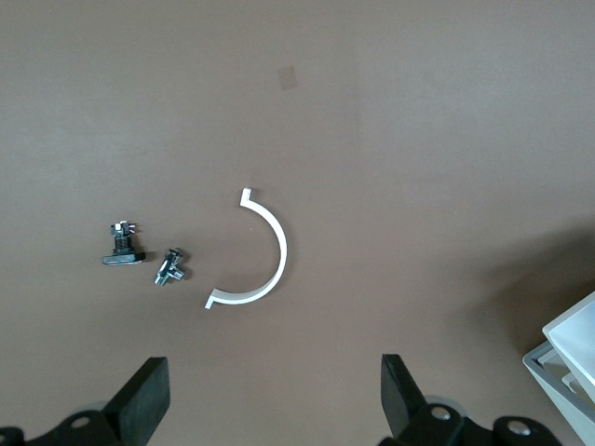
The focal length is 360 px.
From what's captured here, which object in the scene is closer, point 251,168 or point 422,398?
point 422,398

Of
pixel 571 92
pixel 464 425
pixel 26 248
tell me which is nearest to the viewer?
pixel 464 425

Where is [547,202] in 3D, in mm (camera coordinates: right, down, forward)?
(369, -30, 528)

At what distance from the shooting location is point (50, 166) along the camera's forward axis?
1.777 feet

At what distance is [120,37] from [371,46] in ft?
1.159

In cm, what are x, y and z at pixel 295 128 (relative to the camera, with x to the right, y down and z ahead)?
(-0.3, -13.6, 52.2)

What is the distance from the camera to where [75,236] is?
55.8cm

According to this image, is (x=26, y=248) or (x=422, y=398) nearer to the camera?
(x=422, y=398)

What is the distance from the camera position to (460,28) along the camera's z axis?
1.620 feet

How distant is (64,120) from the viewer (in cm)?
53.0

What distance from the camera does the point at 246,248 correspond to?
553 mm

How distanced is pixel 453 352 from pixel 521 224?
0.225 m

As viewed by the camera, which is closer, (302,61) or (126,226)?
(302,61)

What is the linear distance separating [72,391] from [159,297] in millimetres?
235

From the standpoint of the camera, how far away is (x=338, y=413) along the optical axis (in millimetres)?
595

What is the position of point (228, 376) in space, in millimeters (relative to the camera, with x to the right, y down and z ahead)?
(-114, 253, 590)

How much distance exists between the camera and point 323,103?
0.516 m

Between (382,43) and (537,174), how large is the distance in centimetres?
29.5

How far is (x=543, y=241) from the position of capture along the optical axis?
537 millimetres

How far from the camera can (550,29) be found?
0.490 metres

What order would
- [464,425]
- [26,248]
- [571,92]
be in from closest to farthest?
[464,425], [571,92], [26,248]

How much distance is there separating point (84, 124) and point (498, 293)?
676 mm

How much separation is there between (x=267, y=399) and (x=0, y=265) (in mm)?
479
